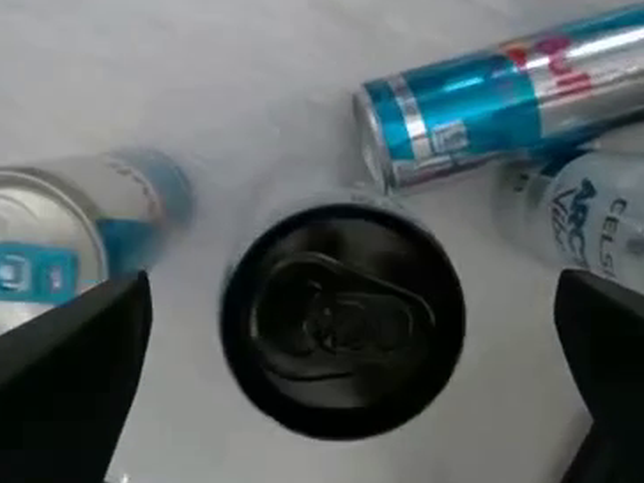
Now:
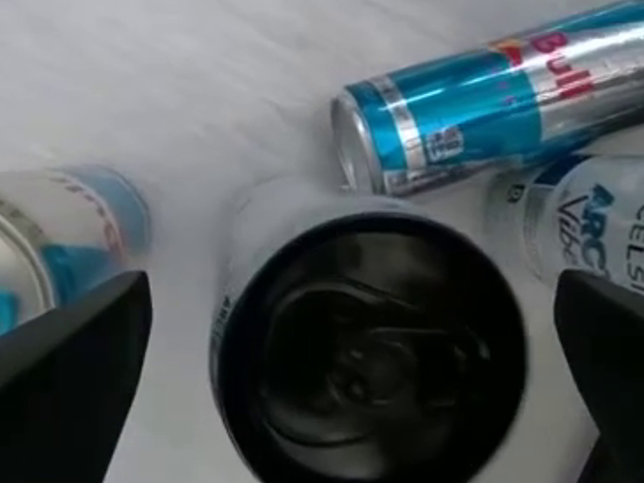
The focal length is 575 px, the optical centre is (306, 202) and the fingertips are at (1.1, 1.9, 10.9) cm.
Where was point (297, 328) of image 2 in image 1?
[281, 290]
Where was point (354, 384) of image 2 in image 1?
[327, 334]
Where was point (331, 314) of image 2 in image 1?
[309, 280]
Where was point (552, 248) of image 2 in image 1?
[546, 235]
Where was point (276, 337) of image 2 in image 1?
[266, 296]
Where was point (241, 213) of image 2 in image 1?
[263, 195]
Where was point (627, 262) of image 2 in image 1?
[600, 250]
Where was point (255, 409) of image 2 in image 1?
[251, 347]
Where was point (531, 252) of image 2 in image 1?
[529, 237]
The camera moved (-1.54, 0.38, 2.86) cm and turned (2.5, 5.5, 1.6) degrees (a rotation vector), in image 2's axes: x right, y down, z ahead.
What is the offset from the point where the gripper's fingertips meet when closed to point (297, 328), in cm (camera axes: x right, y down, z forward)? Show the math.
In image 1: (281, 290)
Lens distortion: small
Without the rotation = (281, 290) rotated by (-2.5, -5.5, -1.6) degrees = (228, 318)
Shift in x = 228 − 297 = -69 px
Pixels from centre = 228 − 306 = -78 px
Depth = (focal length × move right − pixels from centre × move ahead) / shift = (575 × (-1.54) − (-78) × 2.86) / (-69) = (-885.5 − (-223.08)) / (-69) = -662.42 / (-69) = 9.6 cm
Right of the camera = (x − centre x) × depth / focal length = (297 − 306) × 9.6 / 575 = -0.2 cm
Down from the camera = (y − centre y) × depth / focal length = (328 − 202) × 9.6 / 575 = 2.1 cm
Offset = (right, down, depth) − fingertips = (-0.2, 2.1, 9.6) − (1.1, 1.9, 10.9) = (-1.3, 0.2, -1.3) cm
Between the fingers? yes
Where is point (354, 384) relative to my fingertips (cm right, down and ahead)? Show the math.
In image 1: (327, 334)
Lens distortion: small
Without the rotation = (327, 334) rotated by (-2.5, -5.5, -1.6) degrees = (276, 361)
Shift in x = 276 − 354 = -78 px
Pixels from centre = 276 − 306 = -30 px
Depth = (focal length × move right − pixels from centre × move ahead) / shift = (575 × (-1.54) − (-30) × 2.86) / (-78) = (-885.5 − (-85.8)) / (-78) = -799.7 / (-78) = 10.3 cm
Right of the camera = (x − centre x) × depth / focal length = (354 − 306) × 10.3 / 575 = 0.9 cm
Down from the camera = (y − centre y) × depth / focal length = (384 − 202) × 10.3 / 575 = 3.3 cm
Offset = (right, down, depth) − fingertips = (0.9, 3.3, 10.3) − (1.1, 1.9, 10.9) = (-0.2, 1.4, -0.6) cm
Between the fingers? maybe
